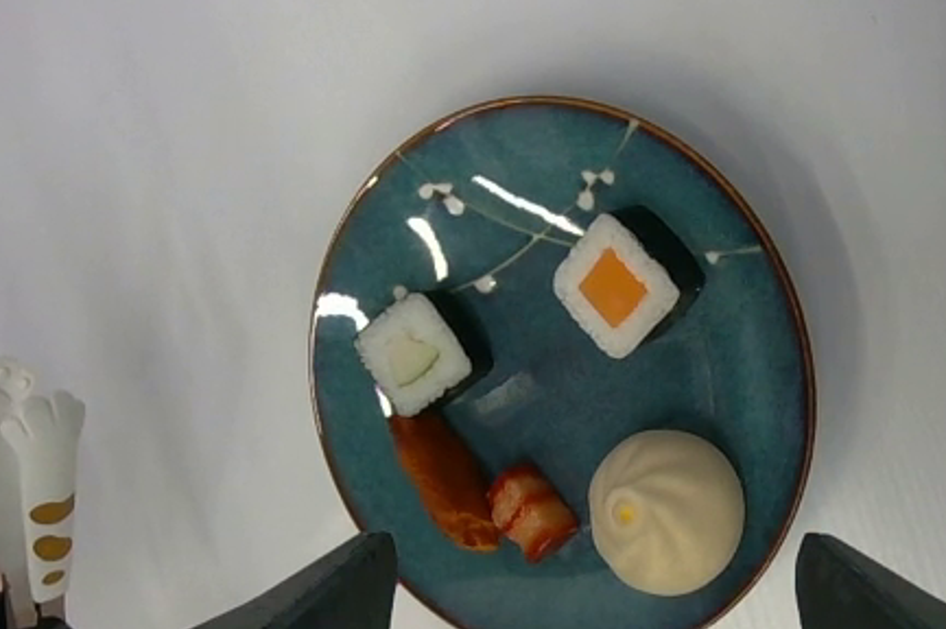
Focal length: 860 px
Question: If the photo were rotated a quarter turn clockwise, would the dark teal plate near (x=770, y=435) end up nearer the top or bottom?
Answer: bottom

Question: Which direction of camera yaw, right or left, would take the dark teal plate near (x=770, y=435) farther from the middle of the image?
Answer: left

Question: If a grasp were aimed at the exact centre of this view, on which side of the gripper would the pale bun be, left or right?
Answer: right

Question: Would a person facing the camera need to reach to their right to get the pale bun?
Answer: no

